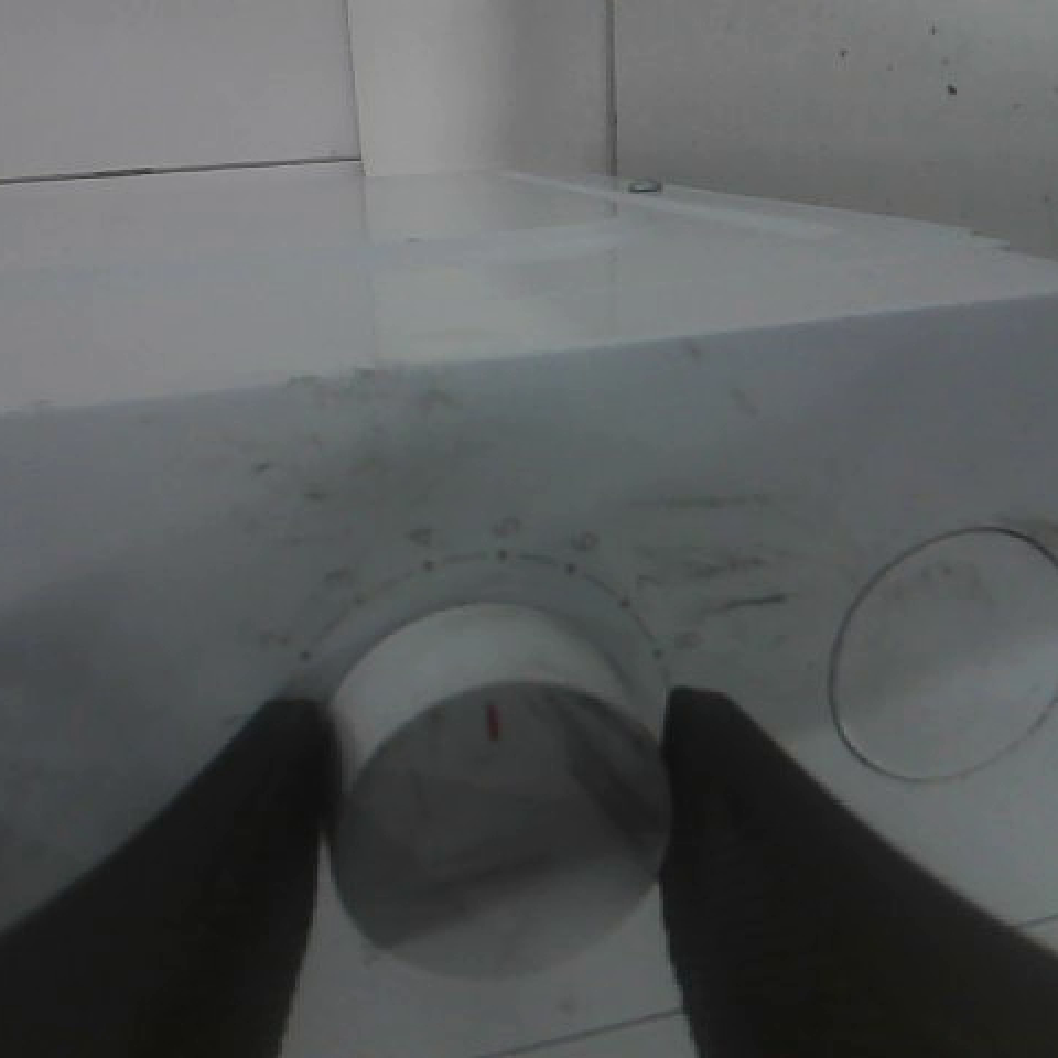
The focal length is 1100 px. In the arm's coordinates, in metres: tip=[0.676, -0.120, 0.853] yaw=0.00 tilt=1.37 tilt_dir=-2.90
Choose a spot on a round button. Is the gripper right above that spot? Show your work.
Round button: at (951, 653)
Where the gripper would land: (481, 771)
Error right in the image ≈ -0.009 m, ignoring height (the point only appears right of the landing spot because of the viewpoint)
Error up in the image ≈ -0.002 m
Image right, in the arm's axes = (cos(yaw), sin(yaw)) = (cos(0.00), sin(0.00)) = (1.000, 0.000)
Image up, in the arm's axes = (-sin(yaw), cos(yaw)) = (0.000, 1.000)
Move = error right · image right + error up · image up = -0.009 · (1.000, 0.000) + (-0.002) · (0.000, 1.000) = (-0.009, -0.002) m
Target = tip + move = (0.676, -0.120) + (-0.009, -0.002) = (0.667, -0.122) m
Length of the move = √((-0.009)² + (-0.002)²) = 0.009 m
Lined up (within 0.02 m)? 0.009 < 0.02, so yes
